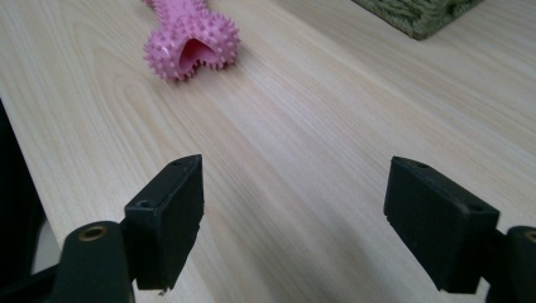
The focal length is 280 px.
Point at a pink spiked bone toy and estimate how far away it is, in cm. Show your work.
Location: (194, 39)
Opposite edges: (148, 40), (238, 40)
Size in pixels = 238 - 148 = 90 px
True size ~ 5.2 cm
Distance = focal length * true size / size in pixels = 280 * 5.2 / 90 = 16.2 cm
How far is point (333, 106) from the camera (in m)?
0.160
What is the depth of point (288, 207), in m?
0.133
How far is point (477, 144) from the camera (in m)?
0.142
